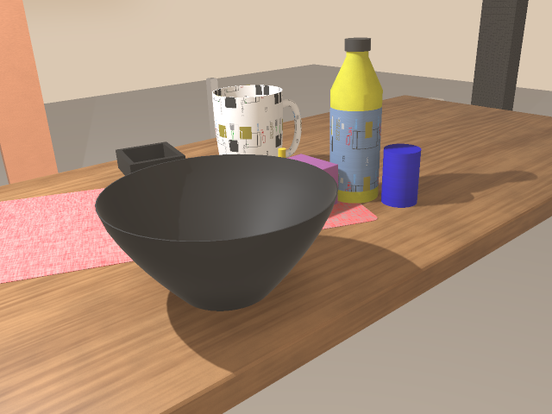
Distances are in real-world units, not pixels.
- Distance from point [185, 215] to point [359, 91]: 24.3 cm
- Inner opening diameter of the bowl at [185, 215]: 19.6 cm
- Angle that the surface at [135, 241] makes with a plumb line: 16°
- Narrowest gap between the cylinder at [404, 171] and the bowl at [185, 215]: 15.5 cm
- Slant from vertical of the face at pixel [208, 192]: 30°
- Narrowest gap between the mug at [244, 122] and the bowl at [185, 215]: 14.5 cm
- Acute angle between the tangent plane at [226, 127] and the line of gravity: 2°
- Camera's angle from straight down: 67°
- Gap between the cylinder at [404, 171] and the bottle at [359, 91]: 0.6 cm
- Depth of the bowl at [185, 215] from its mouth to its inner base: 8.6 cm
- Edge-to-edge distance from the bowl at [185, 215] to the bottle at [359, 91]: 12.9 cm
